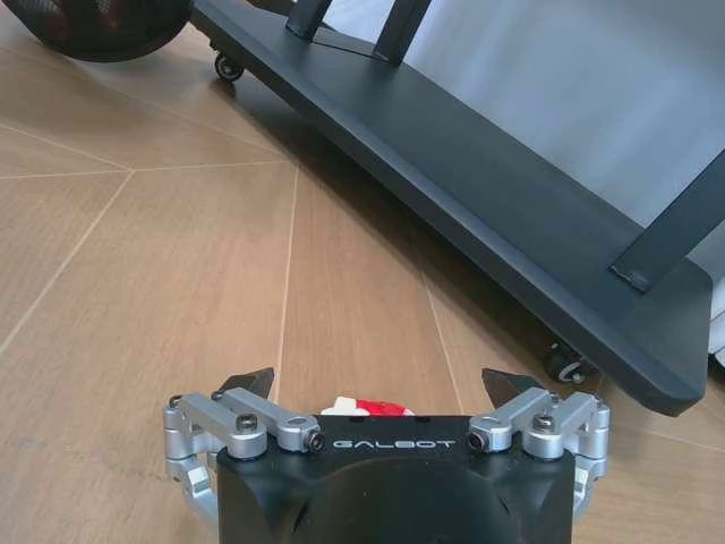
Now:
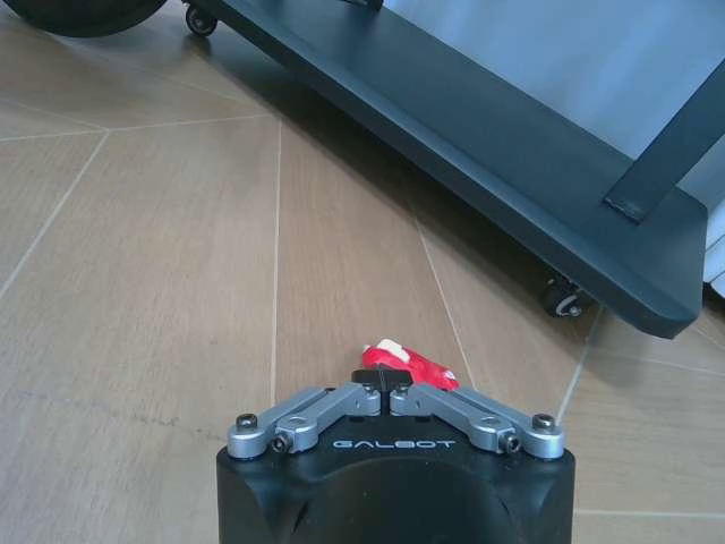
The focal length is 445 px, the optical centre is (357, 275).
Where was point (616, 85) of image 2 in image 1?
[625, 152]
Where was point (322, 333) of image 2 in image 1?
[324, 389]
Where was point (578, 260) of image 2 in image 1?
[583, 330]
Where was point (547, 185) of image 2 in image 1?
[555, 250]
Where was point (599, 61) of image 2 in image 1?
[609, 128]
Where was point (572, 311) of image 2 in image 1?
[575, 377]
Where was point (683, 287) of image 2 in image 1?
[687, 362]
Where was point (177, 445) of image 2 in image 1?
[171, 503]
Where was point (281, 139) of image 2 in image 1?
[297, 187]
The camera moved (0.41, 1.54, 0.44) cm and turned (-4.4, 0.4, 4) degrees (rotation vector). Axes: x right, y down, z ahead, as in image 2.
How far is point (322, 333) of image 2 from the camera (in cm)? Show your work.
In image 1: (324, 389)
Lens distortion: small
Without the rotation = (324, 389) rotated by (4.4, -0.4, -4) degrees = (328, 355)
Shift in y = 355 - 333 = 22 px
Pixels from centre = 355 - 275 = 80 px
Depth = (focal length * move down - pixels from centre * move ahead) / shift = (445 * 1.54 - 80 * 0.44) / 22 = (685.3 - 35.2) / 22 = 650.1 / 22 = 29.6 cm
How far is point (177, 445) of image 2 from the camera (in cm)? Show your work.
In image 1: (171, 503)
Lens distortion: small
Without the rotation = (171, 503) rotated by (4.4, -0.4, -4) degrees = (189, 474)
Shift in y = 474 - 445 = 29 px
Pixels from centre = 474 - 275 = 199 px
Depth = (focal length * move down - pixels from centre * move ahead) / shift = (445 * 1.54 - 199 * 0.44) / 29 = (685.3 - 87.56) / 29 = 597.74 / 29 = 20.6 cm
